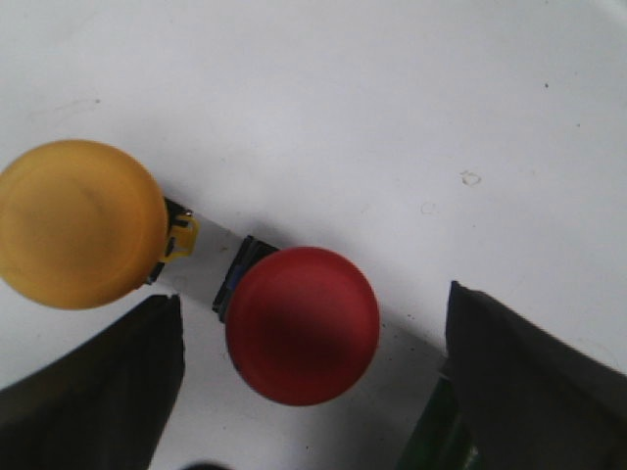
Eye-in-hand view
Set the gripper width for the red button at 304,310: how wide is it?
0.038 m
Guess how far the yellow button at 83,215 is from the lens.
Somewhere near 0.109 m.
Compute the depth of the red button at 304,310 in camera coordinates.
Approximately 0.118 m.
